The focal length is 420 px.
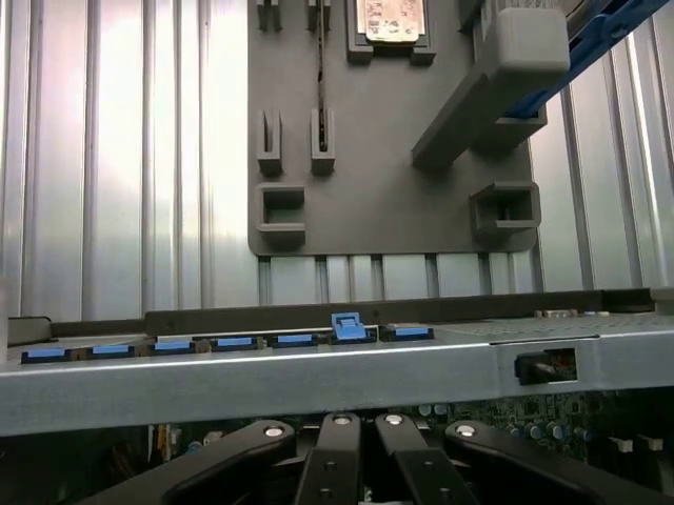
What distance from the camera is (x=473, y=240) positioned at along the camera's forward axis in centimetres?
30.4

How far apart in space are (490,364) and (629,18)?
175 mm

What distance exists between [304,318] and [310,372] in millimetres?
153

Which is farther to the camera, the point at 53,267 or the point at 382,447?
the point at 53,267

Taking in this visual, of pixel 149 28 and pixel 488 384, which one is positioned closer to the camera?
pixel 488 384

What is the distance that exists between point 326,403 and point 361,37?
270 mm

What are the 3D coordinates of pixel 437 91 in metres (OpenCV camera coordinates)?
(0.077, -0.127, 0.313)

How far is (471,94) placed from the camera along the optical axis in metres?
0.201

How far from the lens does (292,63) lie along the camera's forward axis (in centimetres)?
30.7

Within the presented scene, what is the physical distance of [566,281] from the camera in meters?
0.306

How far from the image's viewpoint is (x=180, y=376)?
11.7cm

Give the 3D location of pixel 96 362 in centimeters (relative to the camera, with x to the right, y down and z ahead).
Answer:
(-7.4, 3.2, 12.7)

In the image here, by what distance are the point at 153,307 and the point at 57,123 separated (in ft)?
0.500

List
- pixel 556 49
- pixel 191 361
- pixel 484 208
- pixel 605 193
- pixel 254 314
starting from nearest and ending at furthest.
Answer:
1. pixel 191 361
2. pixel 556 49
3. pixel 254 314
4. pixel 484 208
5. pixel 605 193

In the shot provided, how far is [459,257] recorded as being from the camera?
0.304 m

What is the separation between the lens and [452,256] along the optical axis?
0.997ft

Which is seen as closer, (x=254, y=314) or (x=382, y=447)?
(x=382, y=447)

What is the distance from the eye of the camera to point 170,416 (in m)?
0.115

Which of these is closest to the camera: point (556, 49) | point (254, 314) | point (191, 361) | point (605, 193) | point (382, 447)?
point (382, 447)

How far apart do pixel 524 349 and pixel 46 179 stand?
319 millimetres

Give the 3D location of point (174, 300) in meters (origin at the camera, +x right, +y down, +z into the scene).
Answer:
(-0.111, 0.029, 0.283)

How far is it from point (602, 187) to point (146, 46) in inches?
14.42

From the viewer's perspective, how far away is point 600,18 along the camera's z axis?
0.186 metres
